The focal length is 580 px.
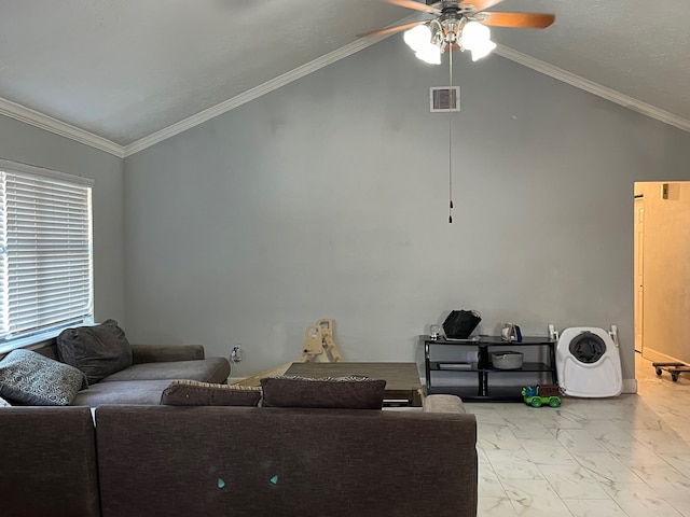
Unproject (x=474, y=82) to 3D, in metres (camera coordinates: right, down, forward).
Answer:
(1.26, -1.71, 5.66)

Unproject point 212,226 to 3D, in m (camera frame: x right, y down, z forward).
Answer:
(-1.31, -0.32, 5.79)

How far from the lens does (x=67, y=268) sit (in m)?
4.72

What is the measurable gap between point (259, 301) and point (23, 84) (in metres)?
2.85

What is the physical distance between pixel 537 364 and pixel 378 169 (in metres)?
2.41

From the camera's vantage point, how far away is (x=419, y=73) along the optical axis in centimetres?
568

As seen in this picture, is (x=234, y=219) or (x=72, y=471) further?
(x=234, y=219)

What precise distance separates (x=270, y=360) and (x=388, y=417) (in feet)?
11.0

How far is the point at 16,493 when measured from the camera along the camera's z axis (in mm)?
2723

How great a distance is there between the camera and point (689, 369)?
6113 millimetres

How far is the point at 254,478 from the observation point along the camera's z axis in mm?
2625

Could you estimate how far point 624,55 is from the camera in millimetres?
4688

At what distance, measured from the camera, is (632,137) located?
5.55 meters

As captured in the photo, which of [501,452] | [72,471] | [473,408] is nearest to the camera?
[72,471]

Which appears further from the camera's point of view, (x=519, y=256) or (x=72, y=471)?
(x=519, y=256)

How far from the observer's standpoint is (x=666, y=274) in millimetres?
6852

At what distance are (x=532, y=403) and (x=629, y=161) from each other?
8.17 feet

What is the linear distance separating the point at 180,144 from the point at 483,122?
9.78ft

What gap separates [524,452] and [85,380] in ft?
10.1

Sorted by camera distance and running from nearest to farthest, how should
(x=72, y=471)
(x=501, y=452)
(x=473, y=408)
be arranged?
1. (x=72, y=471)
2. (x=501, y=452)
3. (x=473, y=408)

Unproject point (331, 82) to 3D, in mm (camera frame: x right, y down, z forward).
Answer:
(-132, -1731, 5723)

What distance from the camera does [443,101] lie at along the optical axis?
18.6 feet
